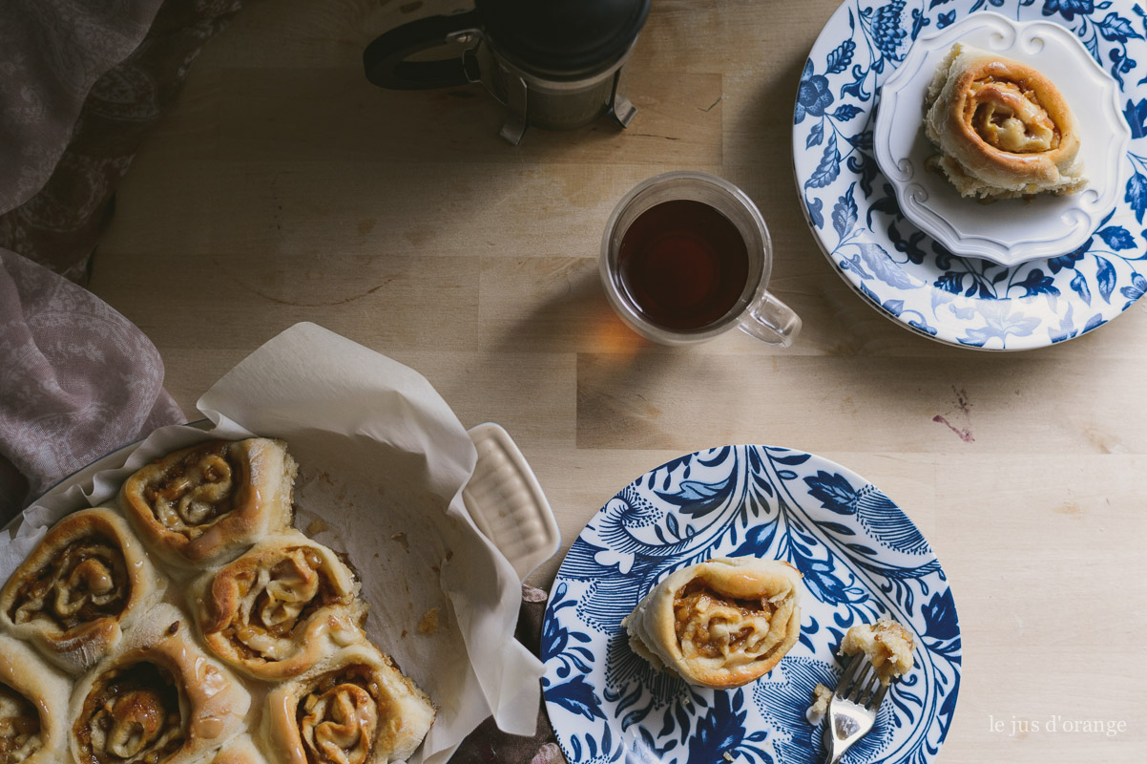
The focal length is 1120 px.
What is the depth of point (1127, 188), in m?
0.604
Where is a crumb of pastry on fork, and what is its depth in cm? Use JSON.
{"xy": [881, 647], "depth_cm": 57.0}
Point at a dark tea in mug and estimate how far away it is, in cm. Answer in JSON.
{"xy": [682, 264], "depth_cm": 59.5}
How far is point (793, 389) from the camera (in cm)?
61.2
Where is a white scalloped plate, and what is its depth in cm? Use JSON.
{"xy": [1017, 215], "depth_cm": 59.7}
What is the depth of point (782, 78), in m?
0.621
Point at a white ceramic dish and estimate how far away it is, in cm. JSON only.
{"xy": [487, 498], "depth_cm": 57.0}
